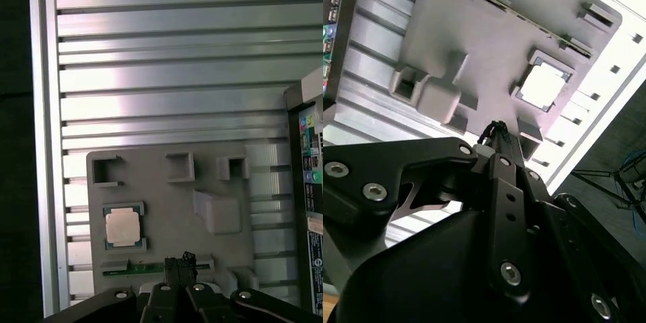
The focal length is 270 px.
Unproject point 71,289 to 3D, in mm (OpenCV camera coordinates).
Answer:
(-123, 176, 359)

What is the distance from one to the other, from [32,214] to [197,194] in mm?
1063

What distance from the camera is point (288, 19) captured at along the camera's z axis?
37.9 cm

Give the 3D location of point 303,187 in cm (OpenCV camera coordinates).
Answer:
(18.8, 3.5, 35.2)

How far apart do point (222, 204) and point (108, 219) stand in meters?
0.174

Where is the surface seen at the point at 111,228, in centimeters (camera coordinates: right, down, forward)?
(-6.5, 8.6, 34.2)

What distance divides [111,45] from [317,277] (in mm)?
421

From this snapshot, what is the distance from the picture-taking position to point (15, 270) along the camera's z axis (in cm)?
116.7

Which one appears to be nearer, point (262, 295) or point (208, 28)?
point (262, 295)

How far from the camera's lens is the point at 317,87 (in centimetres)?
28.8

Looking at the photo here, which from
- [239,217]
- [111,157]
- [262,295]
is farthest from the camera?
[111,157]

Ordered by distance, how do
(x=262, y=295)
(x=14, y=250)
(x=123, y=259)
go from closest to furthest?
(x=262, y=295) → (x=123, y=259) → (x=14, y=250)

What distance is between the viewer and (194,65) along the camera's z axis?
1.230 feet

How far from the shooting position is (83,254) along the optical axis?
0.361 metres

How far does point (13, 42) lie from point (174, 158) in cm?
122.7

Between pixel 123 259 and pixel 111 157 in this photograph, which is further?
pixel 123 259

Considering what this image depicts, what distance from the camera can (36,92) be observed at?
1.211 feet

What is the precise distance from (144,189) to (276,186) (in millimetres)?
183

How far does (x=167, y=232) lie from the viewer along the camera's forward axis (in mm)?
358

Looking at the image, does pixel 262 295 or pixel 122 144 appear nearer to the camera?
pixel 262 295

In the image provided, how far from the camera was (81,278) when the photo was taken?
1.181ft

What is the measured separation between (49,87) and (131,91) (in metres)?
0.115

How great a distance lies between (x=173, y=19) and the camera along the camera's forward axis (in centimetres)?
37.7
